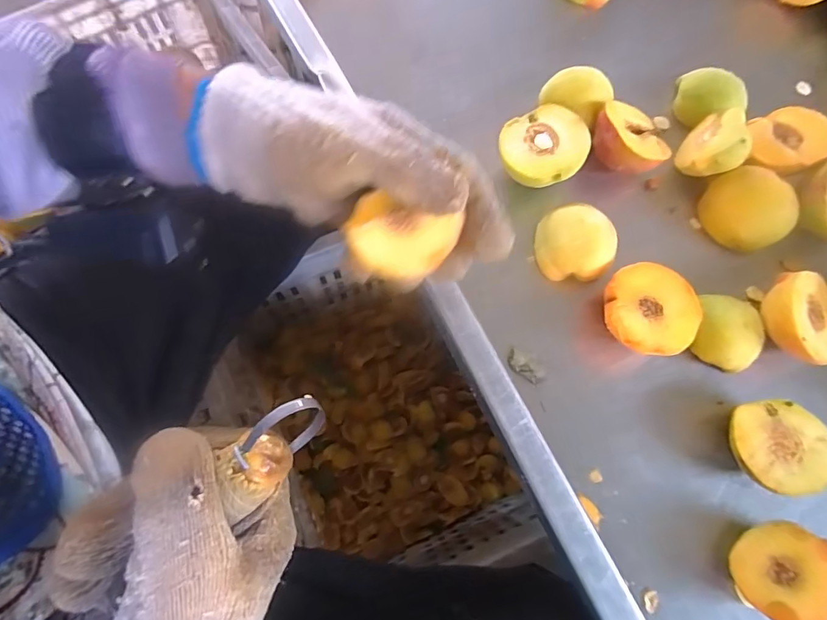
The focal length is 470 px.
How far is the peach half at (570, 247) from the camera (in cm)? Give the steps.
Edges: (533, 243), (617, 243)
Actual size ≈ 6.3 cm
Size in pixels = 617 - 533 = 84 px
Distance = focal length × actual size / size in pixels = 470 × 6.3 / 84 = 35.2 cm
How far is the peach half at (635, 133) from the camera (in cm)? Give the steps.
Edges: (592, 152), (672, 152)
Actual size ≈ 6.4 cm
Size in pixels = 672 - 592 = 80 px
Distance = focal length × actual size / size in pixels = 470 × 6.4 / 80 = 37.6 cm
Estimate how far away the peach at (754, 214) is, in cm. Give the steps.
Edges: (696, 209), (799, 208)
Actual size ≈ 8.2 cm
Size in pixels = √((799 - 696)² + (209 - 208)²) = 103 px
Distance = focal length × actual size / size in pixels = 470 × 8.2 / 103 = 37.4 cm
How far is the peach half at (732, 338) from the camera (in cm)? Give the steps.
Edges: (727, 295), (727, 372)
Actual size ≈ 5.6 cm
Size in pixels = 372 - 295 = 77 px
Distance = focal length × actual size / size in pixels = 470 × 5.6 / 77 = 34.2 cm
